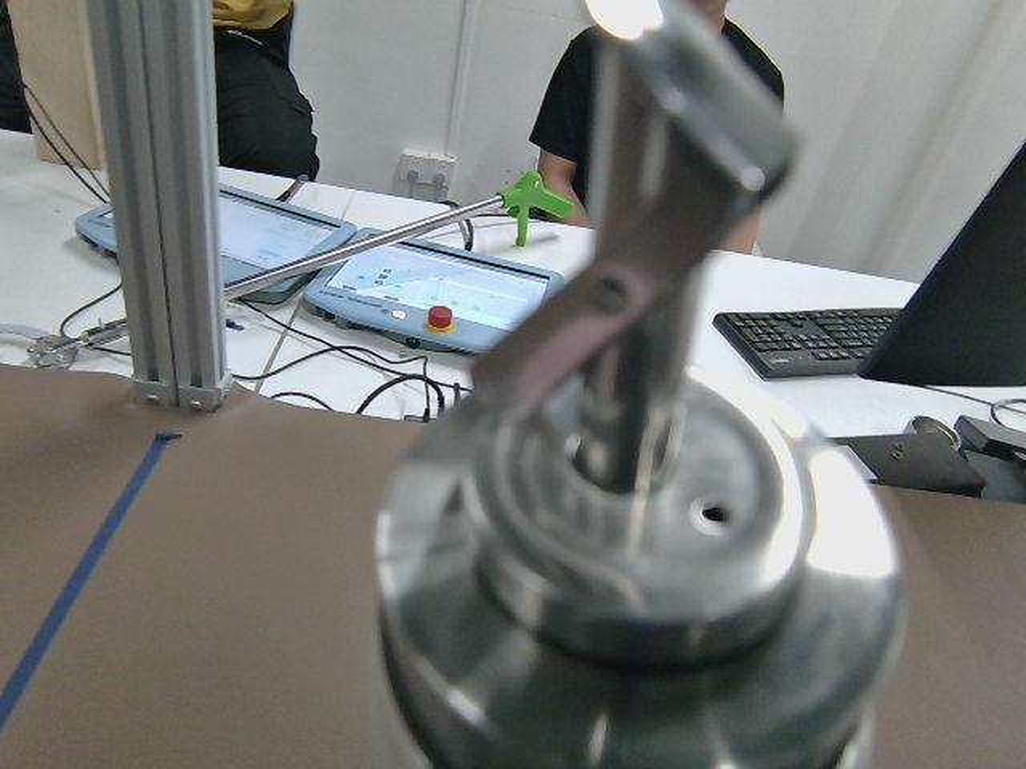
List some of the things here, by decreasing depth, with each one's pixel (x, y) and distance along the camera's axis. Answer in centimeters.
1. white wall socket: [416, 167], 248.6 cm
2. green plastic clamp handle: [529, 193], 111.1 cm
3. black keyboard: [824, 342], 105.5 cm
4. wooden board: [52, 37], 102.2 cm
5. blue teach pendant tablet: [258, 234], 99.8 cm
6. metal rod: [395, 234], 97.4 cm
7. blue teach pendant tablet: [419, 293], 93.7 cm
8. black monitor: [965, 322], 70.6 cm
9. aluminum profile post: [154, 60], 43.0 cm

